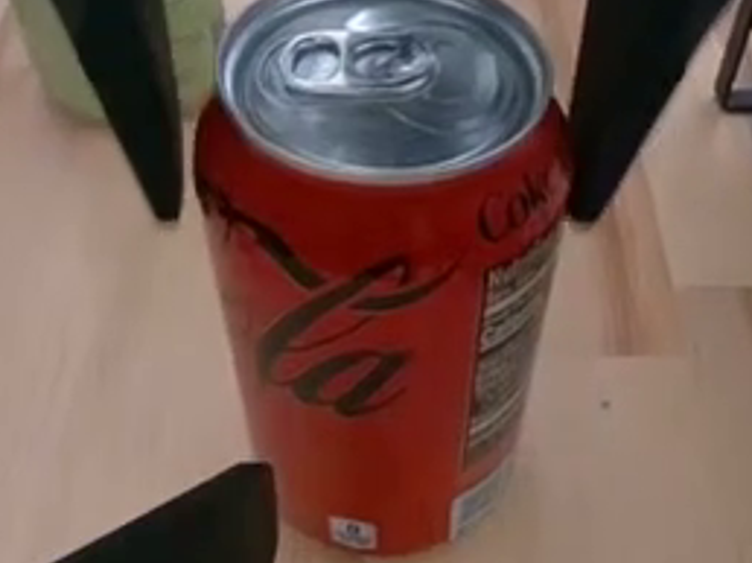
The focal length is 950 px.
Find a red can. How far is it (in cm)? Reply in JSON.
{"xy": [377, 135], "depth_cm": 14.3}
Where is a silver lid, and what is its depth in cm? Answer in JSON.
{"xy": [386, 68], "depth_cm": 15.3}
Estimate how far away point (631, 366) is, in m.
0.27
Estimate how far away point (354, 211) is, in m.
0.14
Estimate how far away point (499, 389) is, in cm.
18.4
